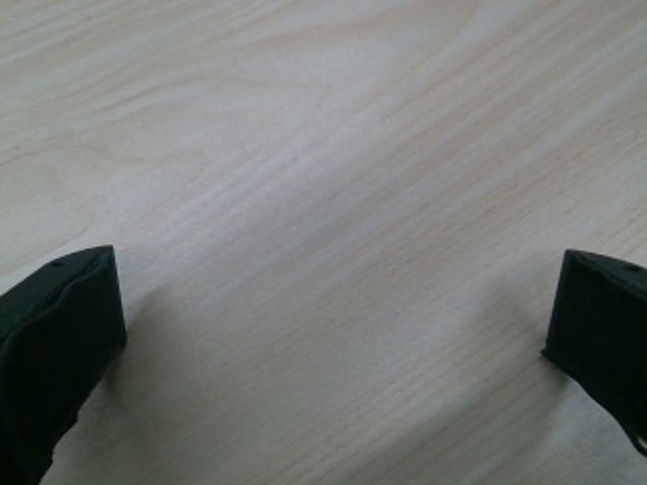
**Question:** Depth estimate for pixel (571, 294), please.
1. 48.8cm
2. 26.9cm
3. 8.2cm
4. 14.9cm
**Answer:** 3. 8.2cm

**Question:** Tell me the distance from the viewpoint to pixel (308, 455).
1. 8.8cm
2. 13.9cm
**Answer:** 1. 8.8cm

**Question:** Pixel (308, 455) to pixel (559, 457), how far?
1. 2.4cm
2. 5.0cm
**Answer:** 2. 5.0cm

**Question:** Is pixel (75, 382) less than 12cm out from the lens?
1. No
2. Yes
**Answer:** 2. Yes

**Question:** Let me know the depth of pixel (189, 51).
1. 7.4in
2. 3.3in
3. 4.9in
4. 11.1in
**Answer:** 3. 4.9in

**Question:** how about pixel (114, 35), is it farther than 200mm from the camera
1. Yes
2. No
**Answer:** 2. No

